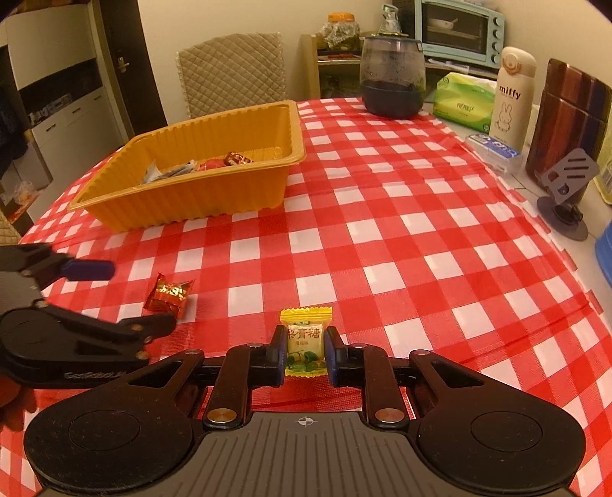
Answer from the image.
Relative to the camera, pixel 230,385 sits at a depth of 69mm.
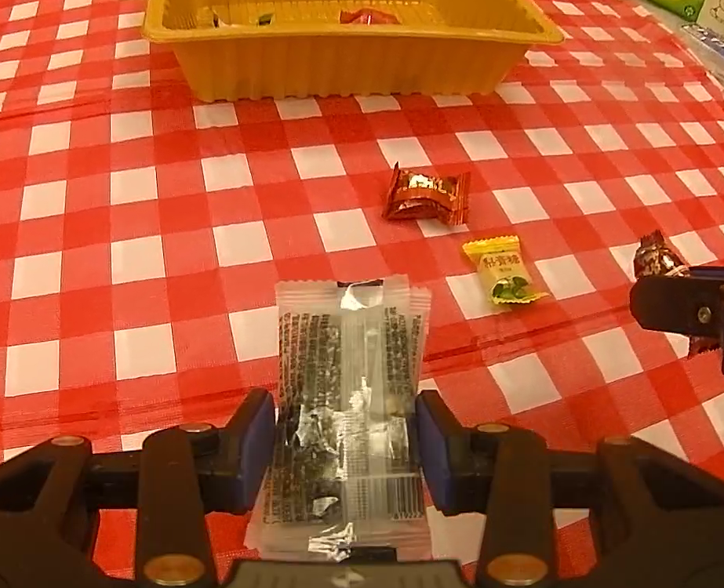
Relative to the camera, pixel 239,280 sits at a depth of 282mm.
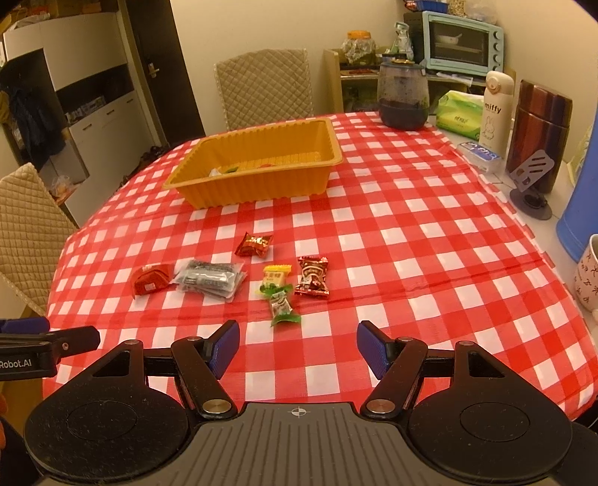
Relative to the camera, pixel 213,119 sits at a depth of 1408mm.
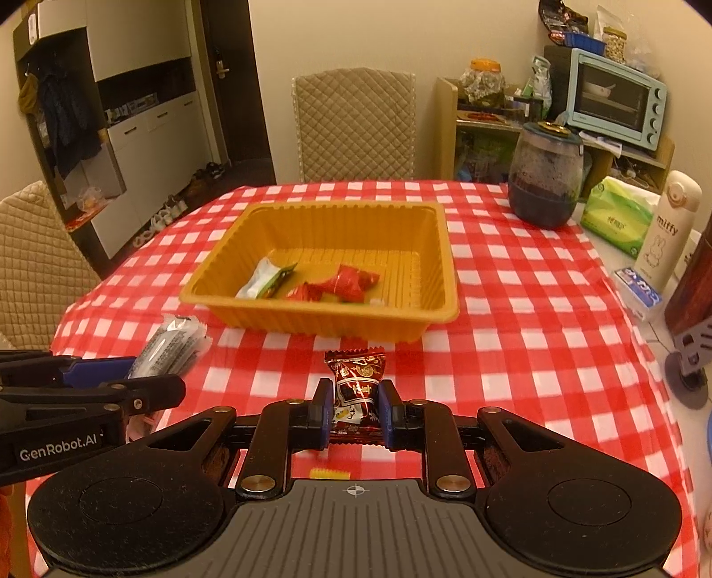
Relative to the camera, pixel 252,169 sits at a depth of 2923mm.
